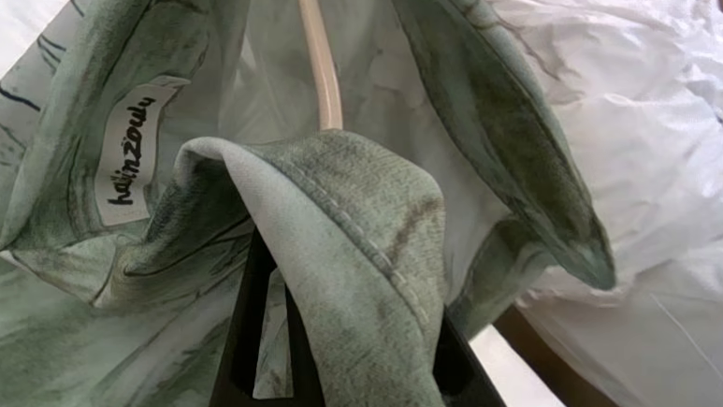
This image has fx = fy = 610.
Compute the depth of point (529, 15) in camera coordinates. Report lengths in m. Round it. 1.08
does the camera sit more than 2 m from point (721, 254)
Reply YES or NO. NO
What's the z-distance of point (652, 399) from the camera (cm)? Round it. 98
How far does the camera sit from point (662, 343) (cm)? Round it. 95
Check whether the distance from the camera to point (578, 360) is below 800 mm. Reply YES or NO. NO
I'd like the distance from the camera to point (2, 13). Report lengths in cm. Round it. 66
